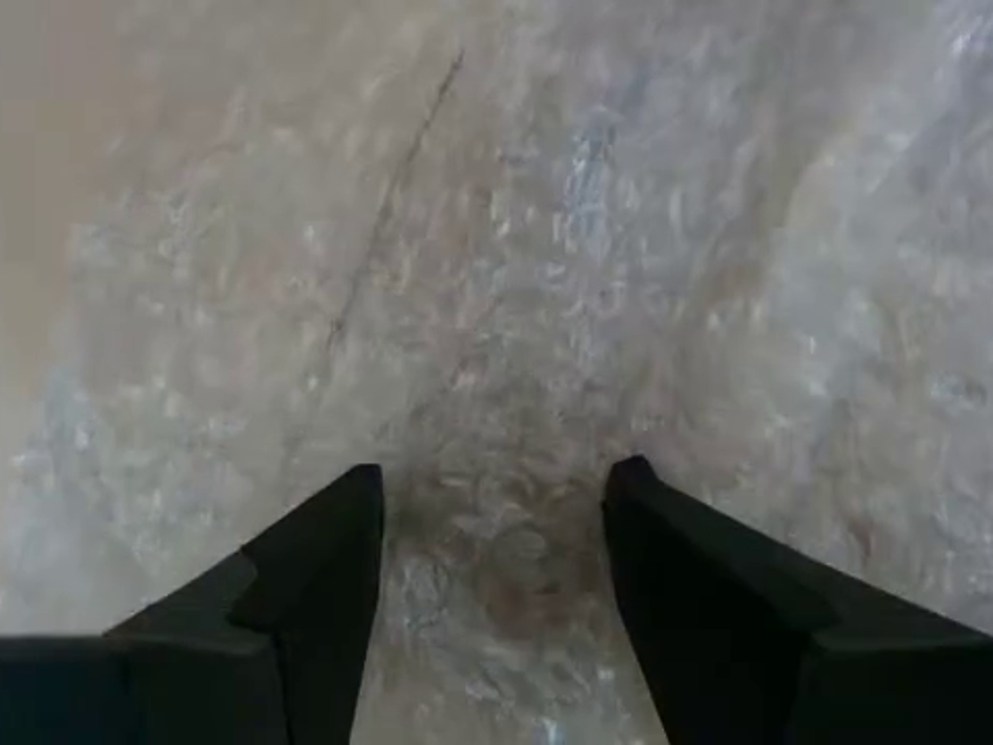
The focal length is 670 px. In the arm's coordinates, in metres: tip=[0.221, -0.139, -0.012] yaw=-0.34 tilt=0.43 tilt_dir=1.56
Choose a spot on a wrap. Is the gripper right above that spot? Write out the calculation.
Wrap: at (493, 311)
Where the gripper would land: (500, 496)
Offset right in the image ≈ -0.001 m
Offset up in the image ≈ 0.032 m
Image right, in the arm's axes = (cos(yaw), sin(yaw)) = (cos(-0.34), sin(-0.34)) = (0.943, -0.333)
Image up, in the arm's axes = (-sin(yaw), cos(yaw)) = (0.333, 0.943)
Move = offset right × image right + offset up × image up = -0.001 × (0.943, -0.333) + 0.032 × (0.333, 0.943) = (0.010, 0.031) m
Goal = tip + move = (0.221, -0.139) + (0.010, 0.031) = (0.231, -0.108) m
Length of the move = √(0.010² + 0.031²) = 0.033 m
Lined up (within 0.02 m)? 0.033 ≥ 0.02, so no
